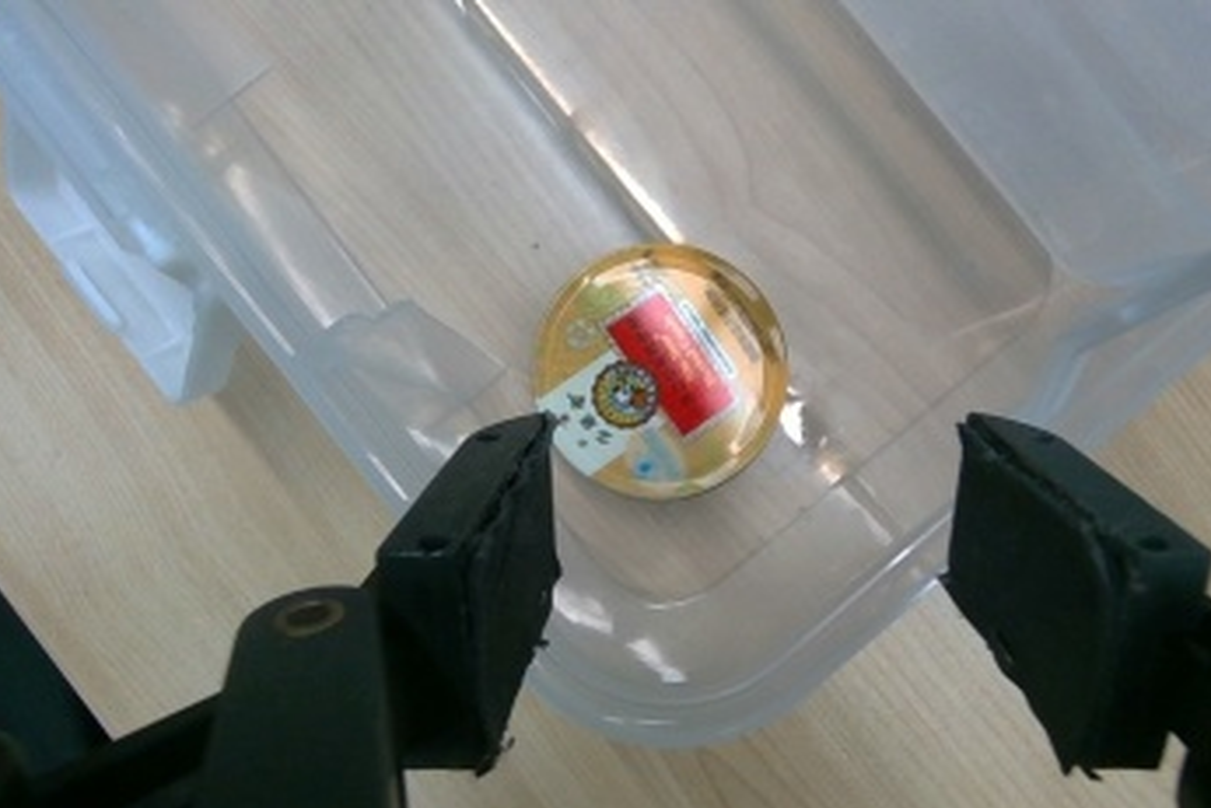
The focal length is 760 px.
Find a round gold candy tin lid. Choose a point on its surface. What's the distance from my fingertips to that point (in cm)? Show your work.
Where the fingertips would meet: at (751, 477), depth ~ 11.2 cm
Round gold candy tin lid: at (659, 376), depth ~ 20.7 cm
Ahead = object depth - fingertip depth = 20.7 - 11.2 = 9.5 cm
Right of the fingertips ~ -1.7 cm
Down from the fingertips ~ -2.1 cm
Total distance = sqrt(ahead**2 + right**2 + down**2) = sqrt(9.5**2 + (-1.7)**2 + (-2.1)**2) = 9.9 cm
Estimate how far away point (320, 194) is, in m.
0.233
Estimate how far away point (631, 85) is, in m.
0.238
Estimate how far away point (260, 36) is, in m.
0.235
